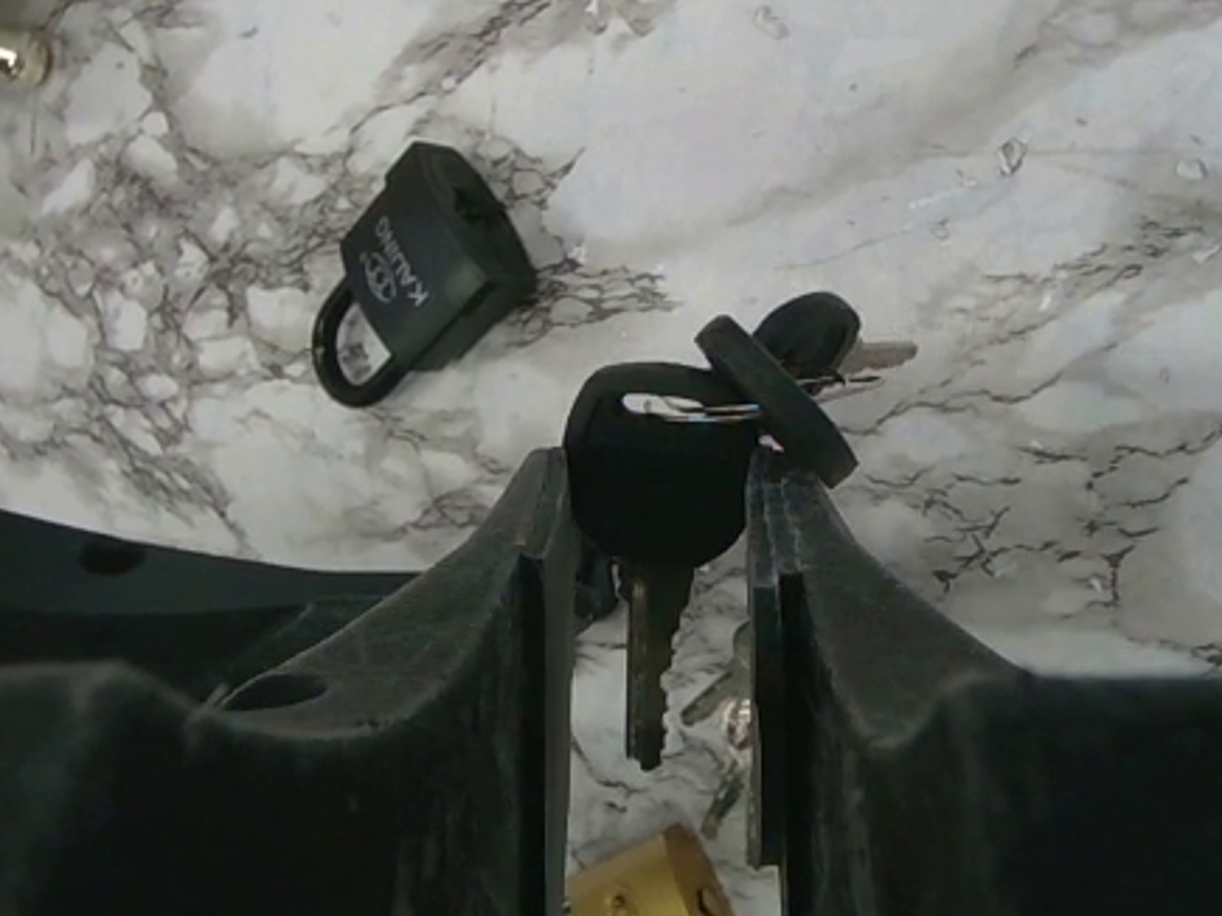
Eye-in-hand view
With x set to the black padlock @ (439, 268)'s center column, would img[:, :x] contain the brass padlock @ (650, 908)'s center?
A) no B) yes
A

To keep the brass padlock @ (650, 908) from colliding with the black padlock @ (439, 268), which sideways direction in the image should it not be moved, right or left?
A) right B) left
B

